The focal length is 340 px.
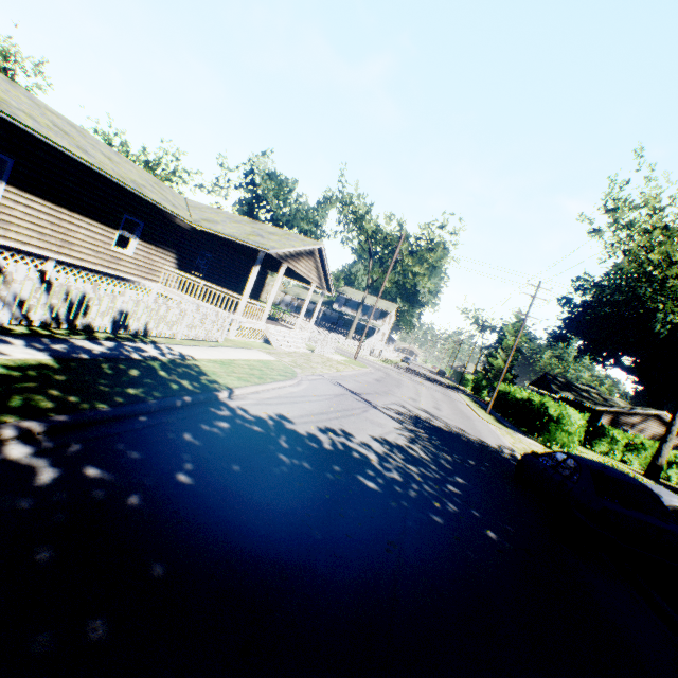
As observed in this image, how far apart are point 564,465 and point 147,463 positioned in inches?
354

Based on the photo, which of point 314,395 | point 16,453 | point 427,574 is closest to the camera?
point 16,453

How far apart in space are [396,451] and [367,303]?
172 ft

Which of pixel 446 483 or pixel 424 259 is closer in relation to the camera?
pixel 446 483

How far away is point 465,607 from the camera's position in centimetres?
385

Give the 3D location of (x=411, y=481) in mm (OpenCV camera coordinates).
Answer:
(1503, 2950, 7020)

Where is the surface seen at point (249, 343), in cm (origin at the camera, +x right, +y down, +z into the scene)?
(-446, 24, 1689)

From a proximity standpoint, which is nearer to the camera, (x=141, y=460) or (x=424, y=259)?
(x=141, y=460)

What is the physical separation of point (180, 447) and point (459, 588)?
4.11 meters

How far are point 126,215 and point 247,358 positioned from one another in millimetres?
8420

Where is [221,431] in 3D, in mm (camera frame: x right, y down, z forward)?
(-2045, 1619, 5922)

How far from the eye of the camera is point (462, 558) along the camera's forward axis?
484cm

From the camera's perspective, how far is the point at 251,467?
16.7ft

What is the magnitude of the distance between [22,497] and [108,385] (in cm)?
297

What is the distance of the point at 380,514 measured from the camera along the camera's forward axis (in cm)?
519

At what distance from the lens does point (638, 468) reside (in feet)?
108

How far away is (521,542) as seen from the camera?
6.15m

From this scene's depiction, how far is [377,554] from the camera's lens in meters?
4.18

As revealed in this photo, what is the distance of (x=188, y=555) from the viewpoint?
3096 millimetres

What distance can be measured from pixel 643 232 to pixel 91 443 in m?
43.4

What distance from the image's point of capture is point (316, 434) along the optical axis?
7590mm

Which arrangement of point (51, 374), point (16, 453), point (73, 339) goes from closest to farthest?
point (16, 453), point (51, 374), point (73, 339)

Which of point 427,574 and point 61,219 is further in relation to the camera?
point 61,219
